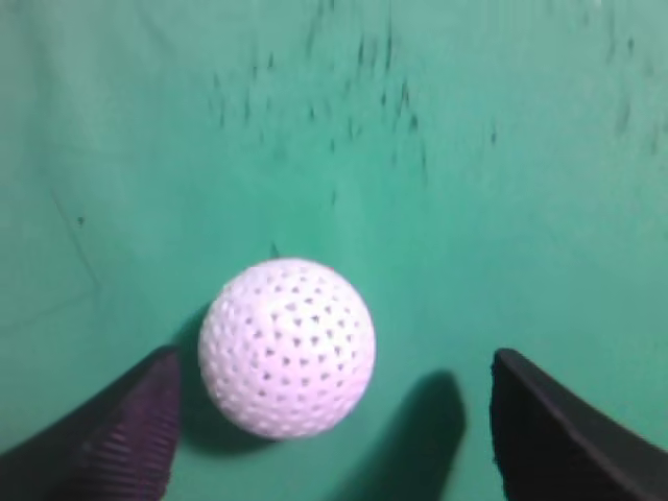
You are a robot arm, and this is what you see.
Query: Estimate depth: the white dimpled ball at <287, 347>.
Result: I'd estimate 11 cm.
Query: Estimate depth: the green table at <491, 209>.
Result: I'd estimate 14 cm.
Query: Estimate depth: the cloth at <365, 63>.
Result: I'd estimate 14 cm.
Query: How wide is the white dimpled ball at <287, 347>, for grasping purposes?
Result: Close to 4 cm.
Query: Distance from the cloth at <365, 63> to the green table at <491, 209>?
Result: About 5 cm.
